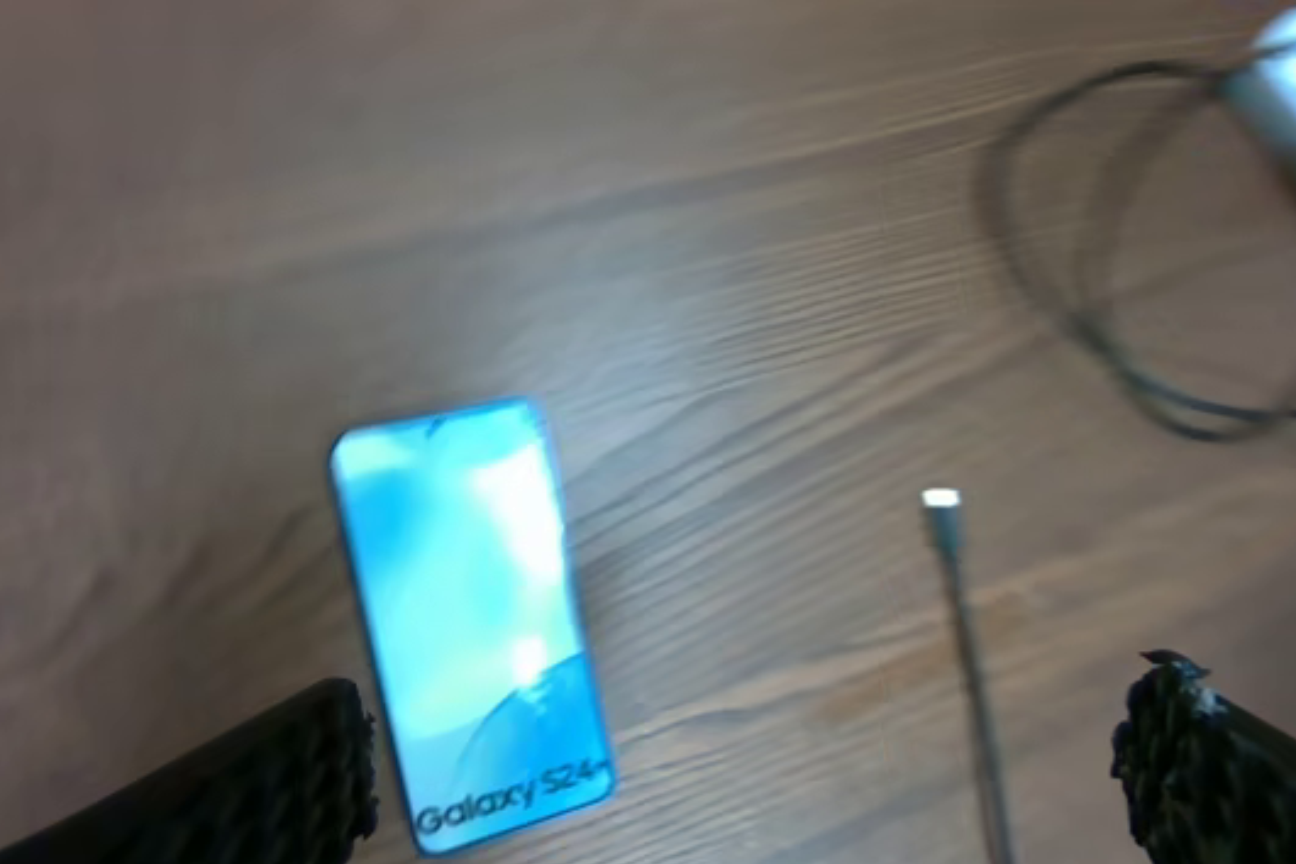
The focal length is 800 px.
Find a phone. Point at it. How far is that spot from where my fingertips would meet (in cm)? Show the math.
Where the fingertips would meet: pixel (716, 721), depth ≈ 9.5 cm
Phone: pixel (442, 477), depth ≈ 29.5 cm
Forward = object depth − fingertip depth = 29.5 − 9.5 = 20.0 cm
Right of the fingertips ≈ -10.4 cm
Down from the fingertips ≈ -2.0 cm
Distance = √(forward² + right² + down²) = √(20.0² + (-10.4)² + (-2.0)²) = 22.6 cm
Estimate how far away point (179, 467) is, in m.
0.28
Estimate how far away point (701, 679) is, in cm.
32.7
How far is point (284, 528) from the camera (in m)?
0.29
